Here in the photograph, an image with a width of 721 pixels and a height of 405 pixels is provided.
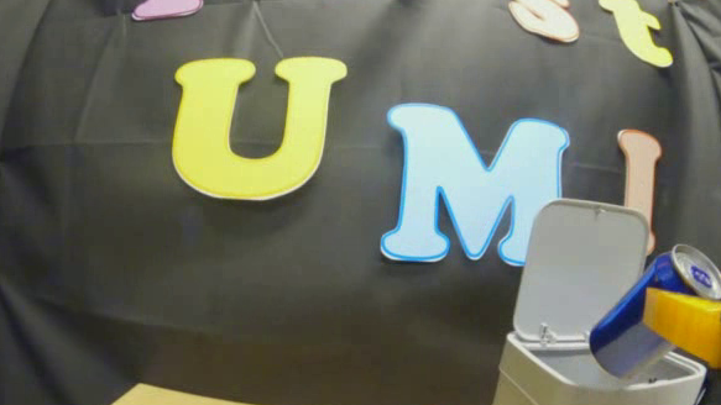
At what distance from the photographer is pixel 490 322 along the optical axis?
2.418ft

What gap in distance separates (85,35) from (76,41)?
0.033m

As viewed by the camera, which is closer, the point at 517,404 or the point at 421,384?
the point at 517,404

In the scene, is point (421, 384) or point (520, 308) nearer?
point (520, 308)

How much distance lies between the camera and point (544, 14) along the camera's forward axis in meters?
0.855

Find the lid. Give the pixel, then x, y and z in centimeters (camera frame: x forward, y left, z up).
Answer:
(581, 267), at (49.6, -31.9, -9.4)

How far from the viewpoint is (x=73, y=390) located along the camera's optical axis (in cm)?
65.4

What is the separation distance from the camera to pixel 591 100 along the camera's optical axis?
827 mm

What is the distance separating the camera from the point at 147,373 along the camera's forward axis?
0.677m

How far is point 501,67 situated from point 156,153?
30.59 inches

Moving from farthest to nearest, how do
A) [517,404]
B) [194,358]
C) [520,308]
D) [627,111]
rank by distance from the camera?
[627,111] → [194,358] → [520,308] → [517,404]

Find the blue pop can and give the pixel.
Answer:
(626, 327)

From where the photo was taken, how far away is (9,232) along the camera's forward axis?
2.235 feet

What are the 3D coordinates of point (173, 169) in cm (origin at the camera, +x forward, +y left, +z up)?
(72.9, 37.1, 8.3)

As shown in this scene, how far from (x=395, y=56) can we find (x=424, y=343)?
676 millimetres

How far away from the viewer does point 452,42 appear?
816mm

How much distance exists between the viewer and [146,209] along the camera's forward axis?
71.4 centimetres

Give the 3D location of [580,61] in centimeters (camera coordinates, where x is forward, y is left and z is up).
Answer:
(83.9, -56.4, 42.1)

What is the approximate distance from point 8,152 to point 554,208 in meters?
1.179
